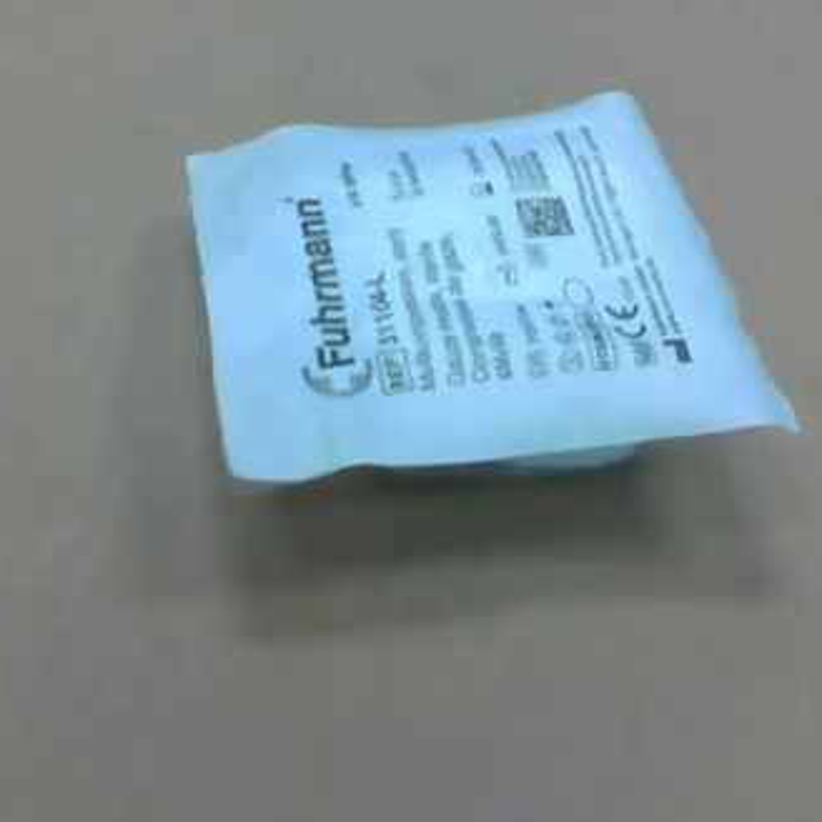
the depth at the plain pad packet @ (x=499, y=291)?

239 mm

Edge to edge, how wide is the plain pad packet @ (x=499, y=291)?

81 mm

